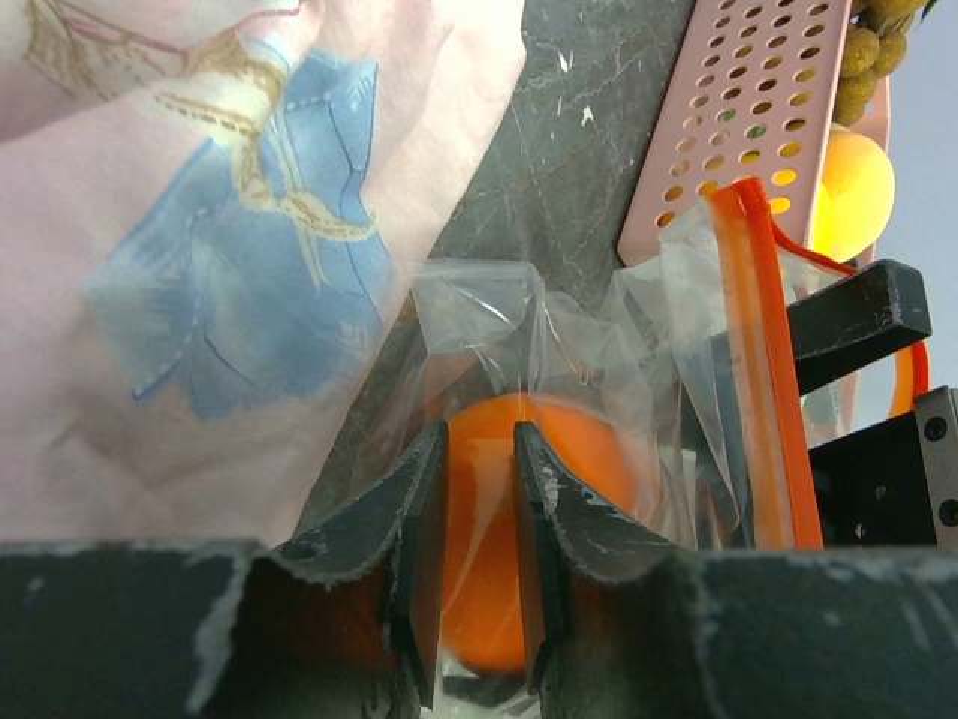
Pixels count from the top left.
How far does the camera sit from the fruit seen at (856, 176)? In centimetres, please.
I'd say 30.0 centimetres.

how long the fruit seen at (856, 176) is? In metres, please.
Roughly 0.065 metres.

